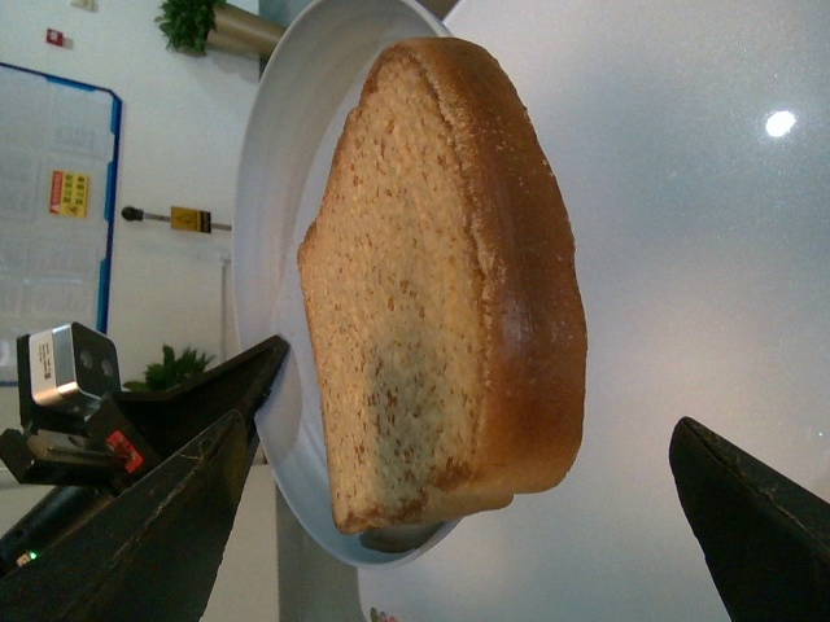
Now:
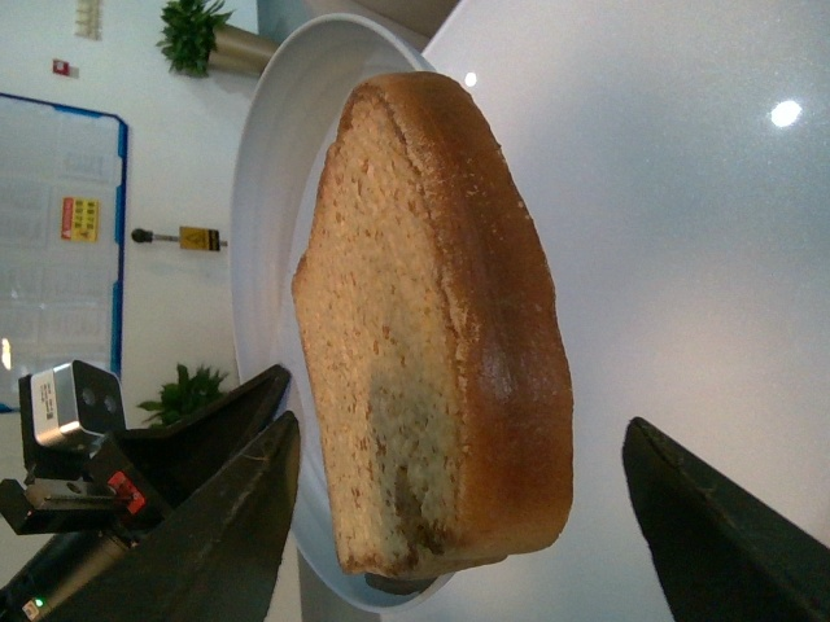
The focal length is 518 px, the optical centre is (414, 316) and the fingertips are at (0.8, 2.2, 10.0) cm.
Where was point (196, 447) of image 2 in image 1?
[193, 412]
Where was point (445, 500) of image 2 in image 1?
[462, 437]
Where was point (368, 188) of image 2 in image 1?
[393, 148]
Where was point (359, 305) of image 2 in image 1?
[375, 264]
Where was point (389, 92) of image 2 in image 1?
[421, 53]
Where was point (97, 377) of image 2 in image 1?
[95, 341]
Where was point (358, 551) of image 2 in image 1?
[359, 507]
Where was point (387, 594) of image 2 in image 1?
[381, 553]
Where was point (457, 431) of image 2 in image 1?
[479, 367]
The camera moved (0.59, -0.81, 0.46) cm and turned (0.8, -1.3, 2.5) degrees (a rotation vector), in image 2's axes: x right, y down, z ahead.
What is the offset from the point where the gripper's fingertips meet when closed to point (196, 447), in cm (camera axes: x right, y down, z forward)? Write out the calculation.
Same point in image 1: (193, 412)
Lens distortion: small
With the camera's turn undone = (193, 412) rotated by (-0.8, 1.3, -2.5) degrees = (211, 428)
Disparity in y = 428 − 447 = -19 px
Pixels from centre = 428 − 316 = 112 px
Depth = (focal length × move down − pixels from centre × move ahead) ÷ disparity = (518 × (-0.81) − 112 × 0.46) ÷ (-19) = (-419.58 − 51.52) ÷ (-19) = -471.1 ÷ (-19) = 24.8 cm
Right of the camera = (x − centre x) × depth ÷ focal length = (196 − 414) × 24.8 ÷ 518 = -10.4 cm
Down from the camera = (y − centre y) × depth ÷ focal length = (447 − 316) × 24.8 ÷ 518 = 6.3 cm
From the fingertips = (right, down, depth) − fingertips = (-10.4, 6.3, 24.8) − (0.8, 2.2, 10.0) = (-11.2, 4.1, 14.8) cm
Would the fingertips close on that exact spot? no
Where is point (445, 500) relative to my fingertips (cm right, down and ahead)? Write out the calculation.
Same point in image 1: (462, 437)
Lens distortion: small
With the camera's turn undone = (462, 437) rotated by (-0.8, 1.3, -2.5) degrees = (479, 442)
Disparity in y = 442 − 500 = -58 px
Pixels from centre = 442 − 316 = 126 px
Depth = (focal length × move down − pixels from centre × move ahead) ÷ disparity = (518 × (-0.81) − 126 × 0.46) ÷ (-58) = (-419.58 − 57.96) ÷ (-58) = -477.54 ÷ (-58) = 8.2 cm
Right of the camera = (x − centre x) × depth ÷ focal length = (445 − 414) × 8.2 ÷ 518 = 0.5 cm
Down from the camera = (y − centre y) × depth ÷ focal length = (500 − 316) × 8.2 ÷ 518 = 2.9 cm
From the fingertips = (right, down, depth) − fingertips = (0.5, 2.9, 8.2) − (0.8, 2.2, 10.0) = (-0.3, 0.7, -1.8) cm
Would the fingertips close on that exact spot? yes
